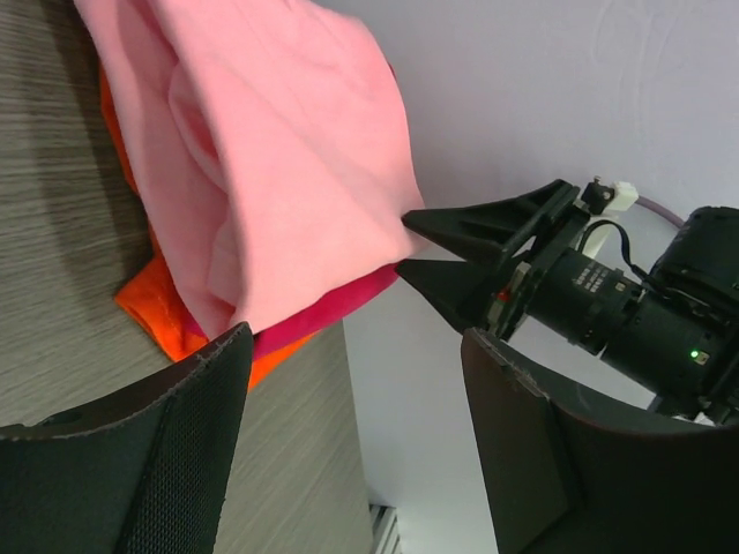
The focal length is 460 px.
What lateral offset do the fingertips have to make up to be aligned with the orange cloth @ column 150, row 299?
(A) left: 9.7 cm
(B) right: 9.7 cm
(A) left: 9.7 cm
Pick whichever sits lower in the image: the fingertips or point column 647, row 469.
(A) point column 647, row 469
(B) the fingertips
(A) point column 647, row 469
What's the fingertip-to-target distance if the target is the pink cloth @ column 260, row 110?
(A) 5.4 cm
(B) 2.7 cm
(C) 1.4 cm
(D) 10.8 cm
(D) 10.8 cm
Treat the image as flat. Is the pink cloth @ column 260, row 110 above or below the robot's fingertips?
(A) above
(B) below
(A) above
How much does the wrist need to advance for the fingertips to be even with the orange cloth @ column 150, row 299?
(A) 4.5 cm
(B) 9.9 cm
(A) 4.5 cm
